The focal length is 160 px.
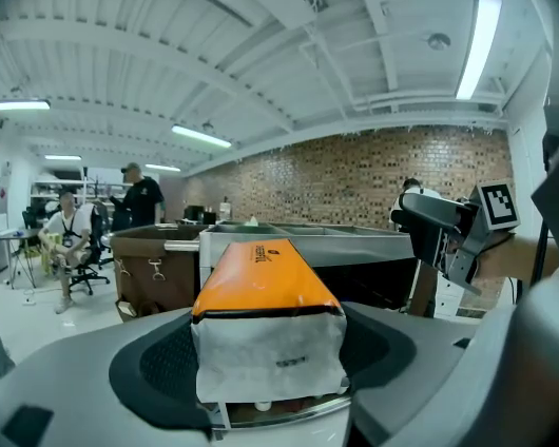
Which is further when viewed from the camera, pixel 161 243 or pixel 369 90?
pixel 369 90

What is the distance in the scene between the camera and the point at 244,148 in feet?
12.422

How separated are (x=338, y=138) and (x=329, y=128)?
25.1 centimetres

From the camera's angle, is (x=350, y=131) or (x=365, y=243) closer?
(x=365, y=243)

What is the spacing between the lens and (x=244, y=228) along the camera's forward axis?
0.564m

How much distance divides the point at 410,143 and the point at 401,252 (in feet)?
7.461

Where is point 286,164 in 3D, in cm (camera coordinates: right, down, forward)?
(14.1, -116.7, 307.0)

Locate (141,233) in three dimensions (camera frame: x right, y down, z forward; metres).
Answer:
(-0.503, 0.036, 0.471)

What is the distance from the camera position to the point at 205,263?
334 millimetres

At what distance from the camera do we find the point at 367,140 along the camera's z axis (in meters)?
2.138

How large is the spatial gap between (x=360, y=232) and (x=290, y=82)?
2227 millimetres

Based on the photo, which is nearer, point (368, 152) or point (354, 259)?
point (354, 259)

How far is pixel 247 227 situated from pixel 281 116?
2804mm

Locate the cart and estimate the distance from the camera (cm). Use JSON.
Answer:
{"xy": [164, 249], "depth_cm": 32.0}

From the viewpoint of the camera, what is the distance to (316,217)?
105.56 inches

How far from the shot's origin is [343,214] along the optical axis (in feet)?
7.873

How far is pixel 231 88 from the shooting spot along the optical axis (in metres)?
1.715

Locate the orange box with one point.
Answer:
(265, 321)

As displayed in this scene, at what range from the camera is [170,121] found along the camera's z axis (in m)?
2.551
